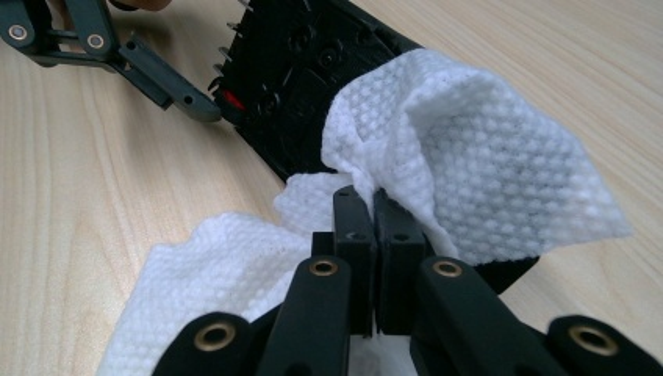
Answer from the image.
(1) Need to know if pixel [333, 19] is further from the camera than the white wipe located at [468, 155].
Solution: Yes
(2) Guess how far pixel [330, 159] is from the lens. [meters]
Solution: Approximately 0.097 m
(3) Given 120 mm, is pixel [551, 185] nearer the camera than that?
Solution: Yes
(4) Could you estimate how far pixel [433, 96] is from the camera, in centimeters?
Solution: Approximately 7.6 cm
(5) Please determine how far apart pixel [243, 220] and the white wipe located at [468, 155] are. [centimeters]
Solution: Approximately 6.8 cm
